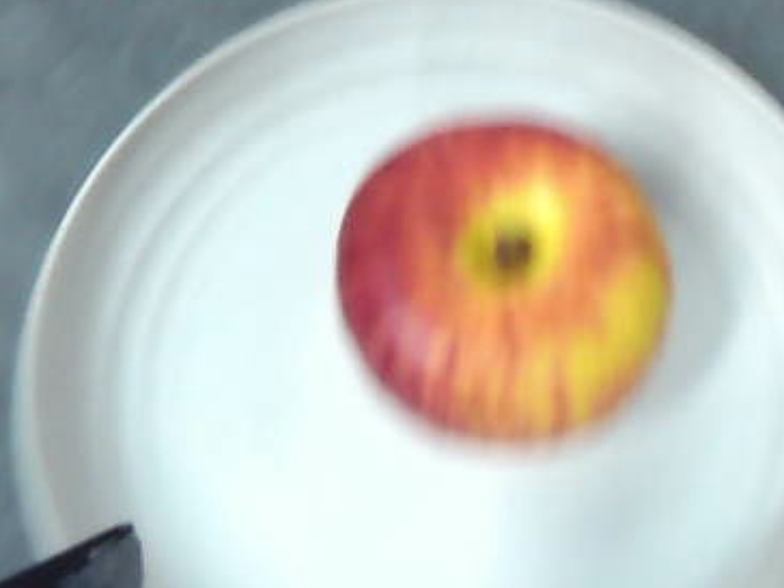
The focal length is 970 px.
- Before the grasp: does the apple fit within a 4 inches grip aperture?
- yep
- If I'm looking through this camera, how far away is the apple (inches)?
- approximately 7.3 inches
